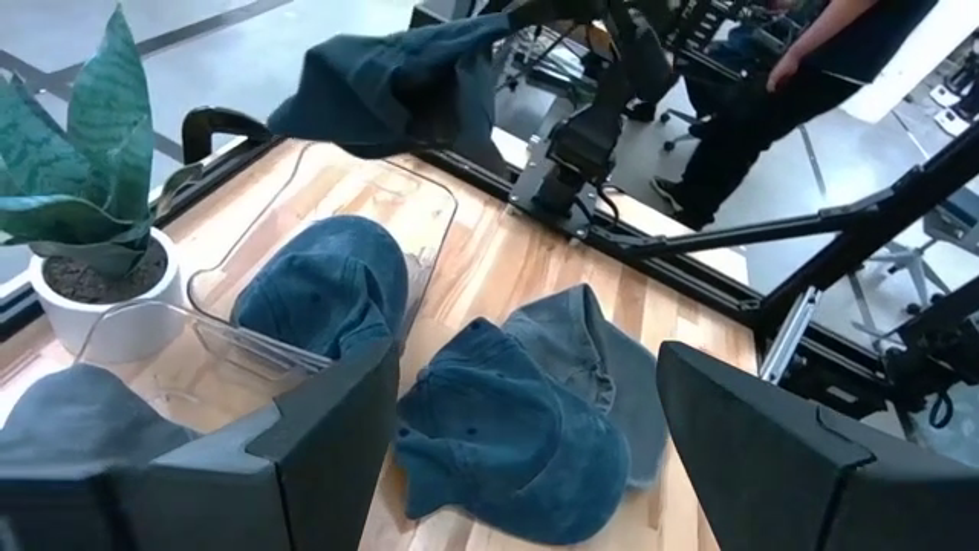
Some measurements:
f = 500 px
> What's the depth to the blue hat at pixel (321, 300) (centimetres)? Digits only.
44.8
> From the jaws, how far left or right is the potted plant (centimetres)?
left 25.5
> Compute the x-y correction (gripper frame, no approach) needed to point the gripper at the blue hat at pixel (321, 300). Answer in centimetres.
left 16.6, down 11.5
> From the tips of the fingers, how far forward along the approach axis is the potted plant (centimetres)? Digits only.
18.7
